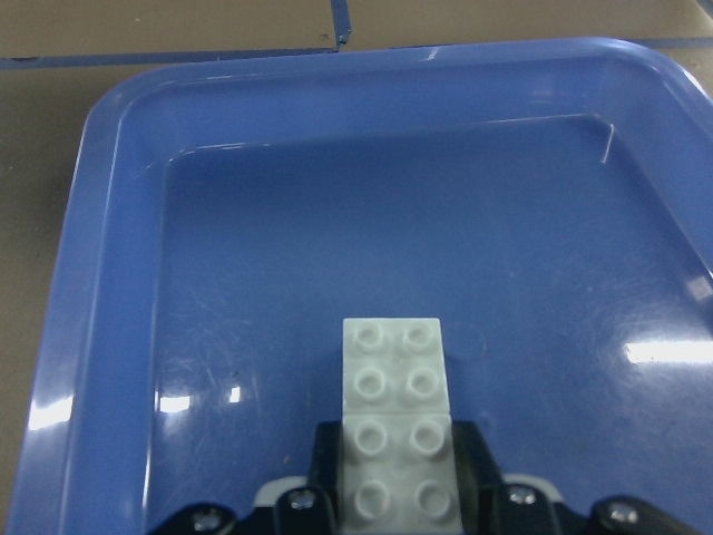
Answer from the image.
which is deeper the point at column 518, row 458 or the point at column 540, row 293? the point at column 540, row 293
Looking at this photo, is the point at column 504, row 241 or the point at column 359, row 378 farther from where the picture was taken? the point at column 504, row 241
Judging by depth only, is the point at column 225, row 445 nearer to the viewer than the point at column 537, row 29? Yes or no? yes
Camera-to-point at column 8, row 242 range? roughly 21.0 cm
